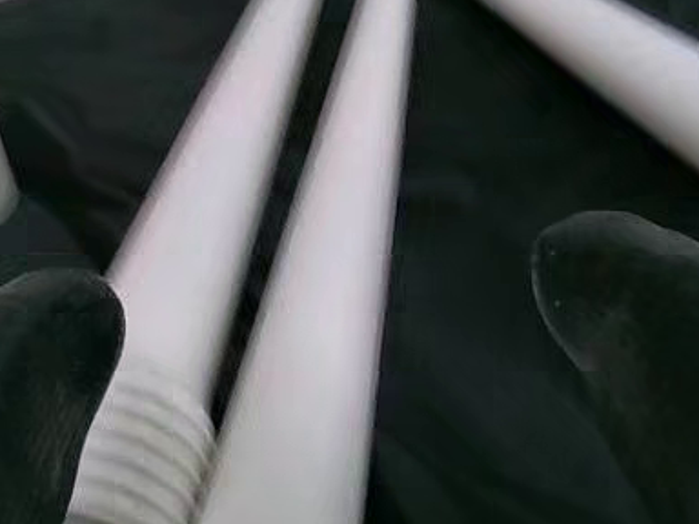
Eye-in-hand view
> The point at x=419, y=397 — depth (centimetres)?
I'd estimate 19.4 centimetres.
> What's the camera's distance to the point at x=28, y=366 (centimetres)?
I'd estimate 7.2 centimetres.
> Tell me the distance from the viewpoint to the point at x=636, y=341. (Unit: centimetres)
Somewhere near 8.5 centimetres.
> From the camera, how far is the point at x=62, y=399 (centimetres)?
That's 7.7 centimetres.
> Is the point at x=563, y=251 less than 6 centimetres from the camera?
no
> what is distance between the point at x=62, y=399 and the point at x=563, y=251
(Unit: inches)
About 2.6 inches apart.
